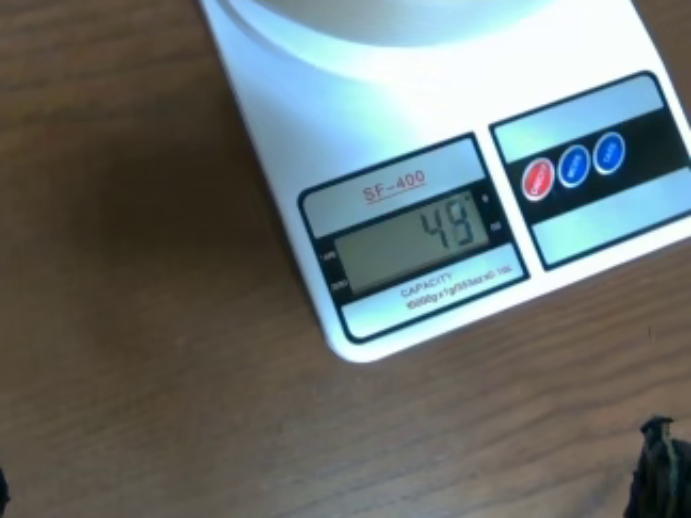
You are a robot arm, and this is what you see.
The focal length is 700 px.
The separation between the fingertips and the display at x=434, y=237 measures 15.3 cm.
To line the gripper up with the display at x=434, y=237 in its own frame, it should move 3.9 cm to the right and 3.5 cm down.
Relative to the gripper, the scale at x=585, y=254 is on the right.
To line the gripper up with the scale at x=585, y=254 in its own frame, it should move 9.4 cm to the right and 4.2 cm down.
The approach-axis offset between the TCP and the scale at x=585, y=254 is 14.5 cm.
